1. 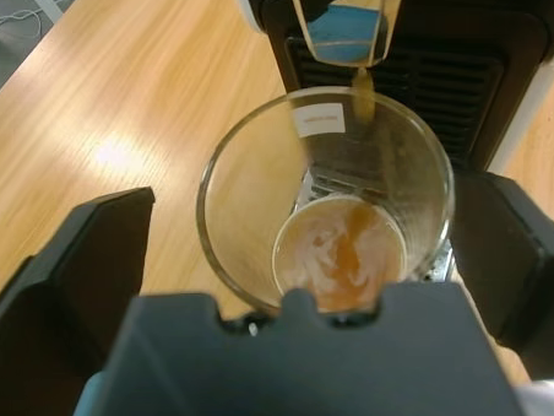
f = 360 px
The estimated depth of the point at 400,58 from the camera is 11.5 cm.
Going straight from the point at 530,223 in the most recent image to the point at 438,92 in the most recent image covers 6.3 cm.
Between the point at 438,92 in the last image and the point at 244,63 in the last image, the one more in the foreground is the point at 438,92 in the last image.
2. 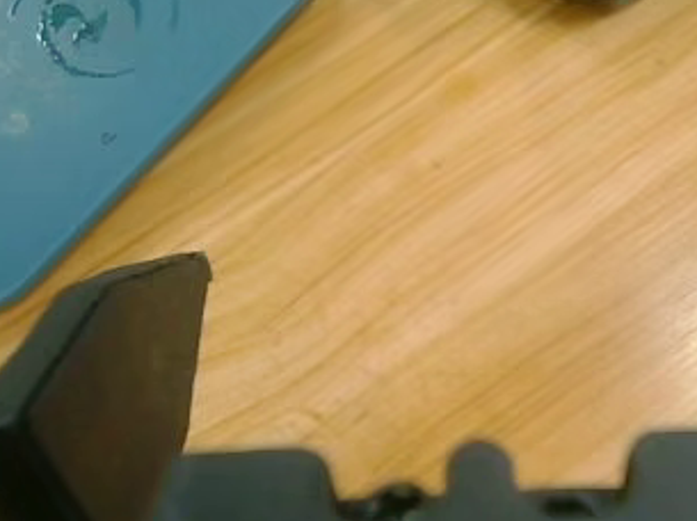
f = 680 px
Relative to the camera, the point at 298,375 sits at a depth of 28.1 cm.
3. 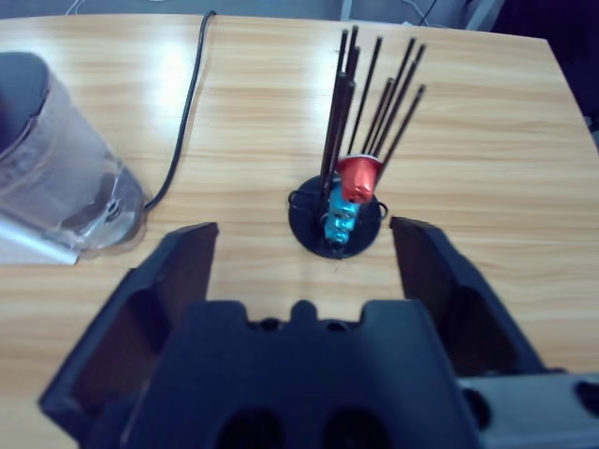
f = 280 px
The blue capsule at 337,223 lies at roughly 25.8 cm from the camera.
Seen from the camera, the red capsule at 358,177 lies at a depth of 19.5 cm.
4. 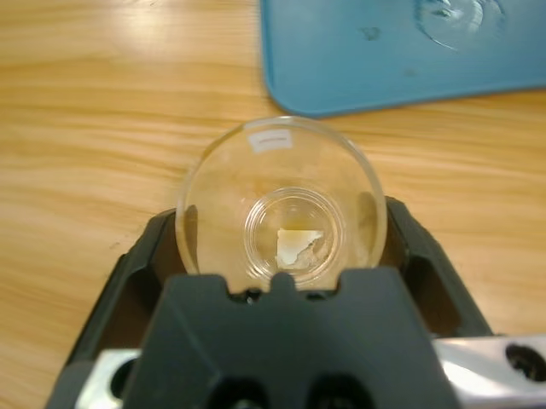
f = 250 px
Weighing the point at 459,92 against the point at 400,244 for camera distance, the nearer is the point at 400,244.
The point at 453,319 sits 6.4 cm from the camera.
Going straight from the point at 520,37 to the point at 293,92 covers 16.0 cm.
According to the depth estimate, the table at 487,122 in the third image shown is 39.9 cm from the camera.
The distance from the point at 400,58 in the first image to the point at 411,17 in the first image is 1.4 cm.
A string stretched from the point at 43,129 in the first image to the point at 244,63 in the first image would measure 17.3 cm.
